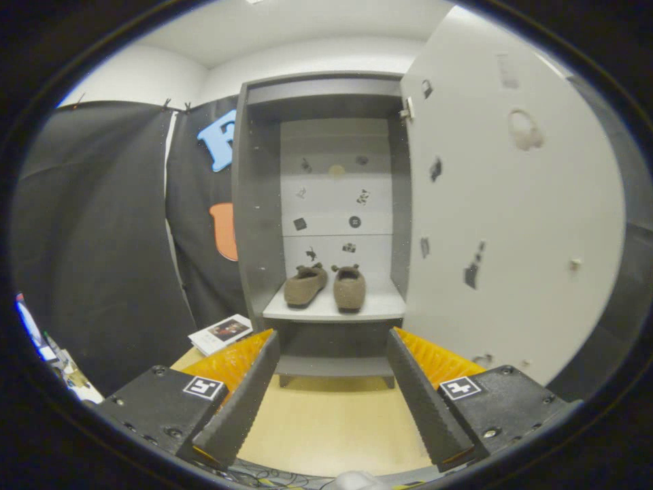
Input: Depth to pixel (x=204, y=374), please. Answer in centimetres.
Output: Estimated at 8.1cm.
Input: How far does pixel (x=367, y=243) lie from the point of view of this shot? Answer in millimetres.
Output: 660mm, roughly.
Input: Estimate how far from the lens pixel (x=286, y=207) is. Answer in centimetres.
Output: It's 66.2cm away.
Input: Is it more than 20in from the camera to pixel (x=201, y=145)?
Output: Yes
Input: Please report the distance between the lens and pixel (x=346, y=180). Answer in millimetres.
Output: Pixel (x=346, y=180) sits about 638mm away.
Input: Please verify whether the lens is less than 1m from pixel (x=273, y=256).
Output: Yes
